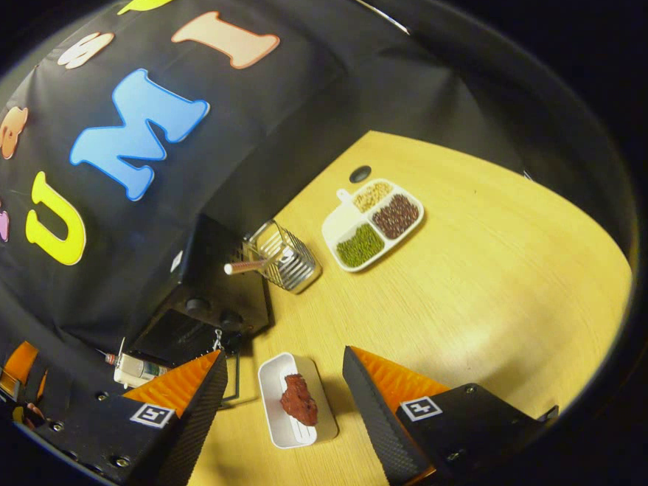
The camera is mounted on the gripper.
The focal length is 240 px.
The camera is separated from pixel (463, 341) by 19.2 cm.
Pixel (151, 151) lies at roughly 41.6 cm from the camera.
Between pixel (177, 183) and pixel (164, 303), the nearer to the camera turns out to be pixel (164, 303).
